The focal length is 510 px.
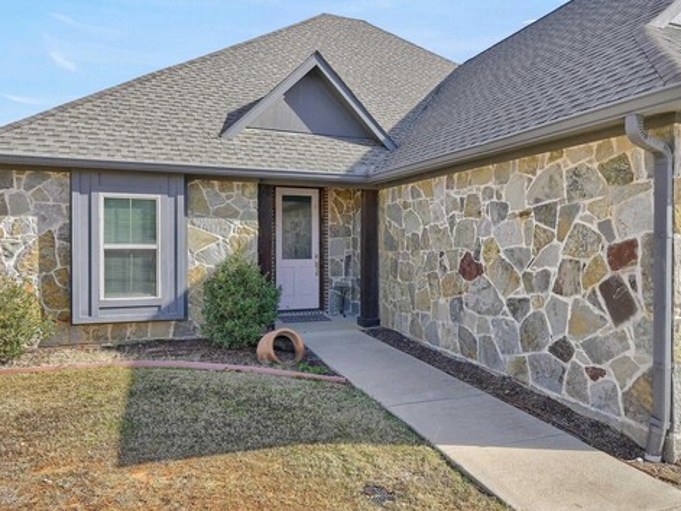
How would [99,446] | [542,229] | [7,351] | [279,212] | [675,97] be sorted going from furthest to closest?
[279,212]
[7,351]
[542,229]
[99,446]
[675,97]

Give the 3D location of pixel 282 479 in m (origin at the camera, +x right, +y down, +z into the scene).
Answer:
(-0.41, 1.62, 3.70)

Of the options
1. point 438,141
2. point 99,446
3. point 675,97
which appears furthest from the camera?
point 438,141

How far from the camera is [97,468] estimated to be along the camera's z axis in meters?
3.91

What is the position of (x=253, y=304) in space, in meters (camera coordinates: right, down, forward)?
(-1.30, 0.74, 7.69)

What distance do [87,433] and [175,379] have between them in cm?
159

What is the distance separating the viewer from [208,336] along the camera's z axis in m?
7.93

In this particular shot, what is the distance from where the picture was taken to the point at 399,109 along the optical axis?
11.0 m

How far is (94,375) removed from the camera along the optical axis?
6285mm

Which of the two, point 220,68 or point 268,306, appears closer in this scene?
point 268,306

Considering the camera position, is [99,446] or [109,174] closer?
[99,446]

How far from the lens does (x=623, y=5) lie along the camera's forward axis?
6.90 meters

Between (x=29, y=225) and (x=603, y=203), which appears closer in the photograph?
(x=603, y=203)

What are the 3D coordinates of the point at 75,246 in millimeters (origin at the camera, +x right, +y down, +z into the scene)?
(-3799, -129, 7449)

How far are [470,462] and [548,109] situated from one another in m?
3.78

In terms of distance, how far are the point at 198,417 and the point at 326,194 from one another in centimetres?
629

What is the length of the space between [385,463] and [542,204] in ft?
10.6

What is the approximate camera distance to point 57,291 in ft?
25.2

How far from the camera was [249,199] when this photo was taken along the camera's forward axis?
8.54 m

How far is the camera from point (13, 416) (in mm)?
5010

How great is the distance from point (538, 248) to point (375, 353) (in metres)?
3.03

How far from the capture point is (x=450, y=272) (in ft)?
23.9

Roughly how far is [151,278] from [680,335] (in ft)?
22.7
